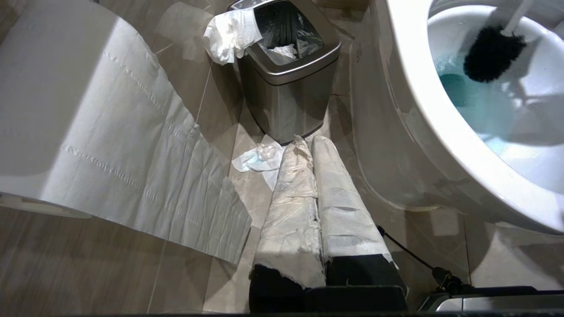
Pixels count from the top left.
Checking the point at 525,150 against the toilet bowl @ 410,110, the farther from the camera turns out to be the point at 525,150.
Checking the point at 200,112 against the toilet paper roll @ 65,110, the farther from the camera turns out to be the point at 200,112.
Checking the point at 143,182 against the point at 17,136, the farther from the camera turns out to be the point at 143,182.
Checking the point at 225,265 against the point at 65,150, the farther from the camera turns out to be the point at 225,265.
